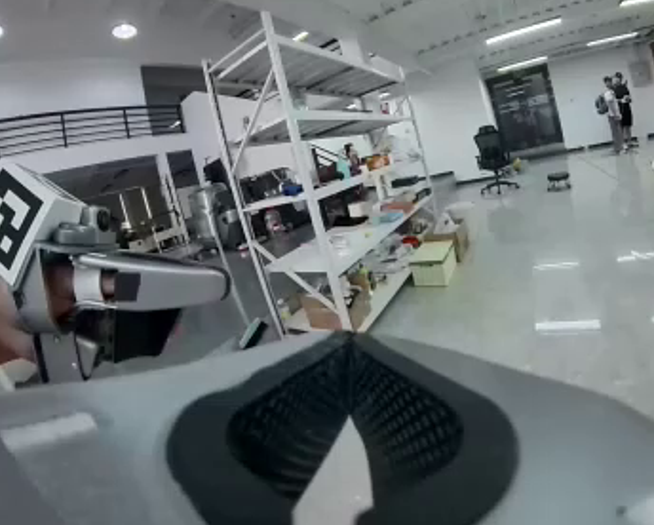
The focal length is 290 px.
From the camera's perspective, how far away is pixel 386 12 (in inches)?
102.53

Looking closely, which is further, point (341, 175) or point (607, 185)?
point (607, 185)

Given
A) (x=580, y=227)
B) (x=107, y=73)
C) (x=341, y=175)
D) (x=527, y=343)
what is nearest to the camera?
(x=527, y=343)

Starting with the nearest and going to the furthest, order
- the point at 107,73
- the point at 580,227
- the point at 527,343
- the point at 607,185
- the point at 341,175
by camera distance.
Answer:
the point at 527,343 < the point at 341,175 < the point at 580,227 < the point at 607,185 < the point at 107,73

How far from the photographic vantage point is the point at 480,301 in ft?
6.317

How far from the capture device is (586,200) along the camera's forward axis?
2739 millimetres

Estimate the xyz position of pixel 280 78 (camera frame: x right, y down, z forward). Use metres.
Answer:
(-0.242, -0.874, 1.200)

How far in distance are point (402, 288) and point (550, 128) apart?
5.734 m

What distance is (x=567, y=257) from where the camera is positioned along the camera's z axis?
1.936 m

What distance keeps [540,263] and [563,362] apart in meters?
1.146

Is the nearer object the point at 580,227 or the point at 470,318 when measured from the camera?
the point at 470,318

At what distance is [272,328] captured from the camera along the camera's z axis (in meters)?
2.121

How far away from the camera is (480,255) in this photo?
2.563 m

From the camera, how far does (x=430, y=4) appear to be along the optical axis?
8.095ft

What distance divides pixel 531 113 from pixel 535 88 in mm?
557

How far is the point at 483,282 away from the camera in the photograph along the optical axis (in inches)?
84.04

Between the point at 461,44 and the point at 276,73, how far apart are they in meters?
4.568

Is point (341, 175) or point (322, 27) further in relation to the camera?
point (322, 27)

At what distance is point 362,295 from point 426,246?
1052 mm

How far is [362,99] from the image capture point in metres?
2.817

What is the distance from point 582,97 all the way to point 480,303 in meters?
6.245

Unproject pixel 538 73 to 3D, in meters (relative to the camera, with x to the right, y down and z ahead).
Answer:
(4.546, -3.799, 4.293)

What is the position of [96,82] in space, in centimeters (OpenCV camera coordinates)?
(-531.1, -364.7, 468.2)
